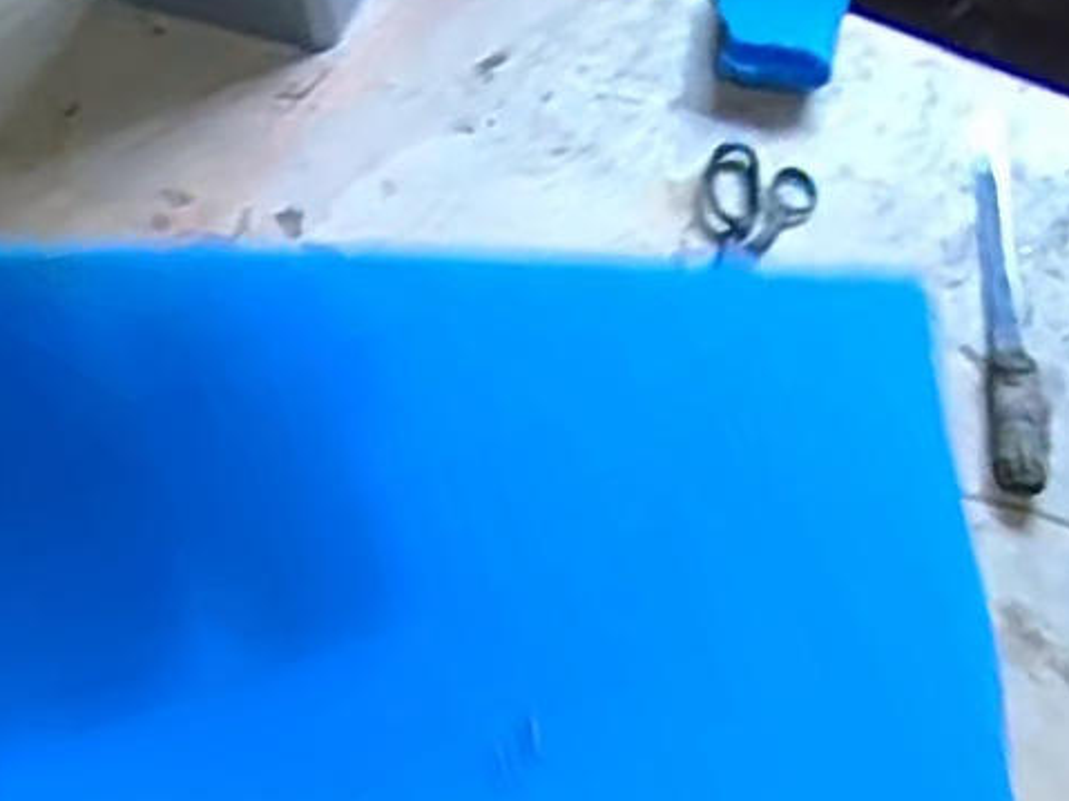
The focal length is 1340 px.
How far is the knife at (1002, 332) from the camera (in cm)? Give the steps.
Edge pixels: (991, 167), (1012, 504)
Actual size across the view ≈ 19.1 cm
Size in pixels = sqrt((1012 - 991)^2 + (504 - 167)^2) = 338 px
Depth = focal length * actual size / size in pixels = 1340 * 19.1 / 338 = 75.7 cm
